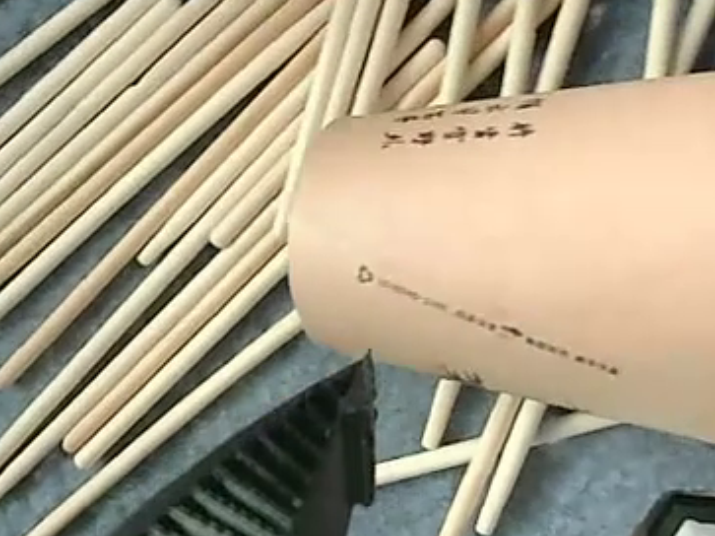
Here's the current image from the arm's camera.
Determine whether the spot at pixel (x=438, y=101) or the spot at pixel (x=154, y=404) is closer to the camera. The spot at pixel (x=438, y=101).
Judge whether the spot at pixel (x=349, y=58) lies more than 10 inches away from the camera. No.
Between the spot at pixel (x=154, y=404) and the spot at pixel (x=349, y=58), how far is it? 4.5 inches.
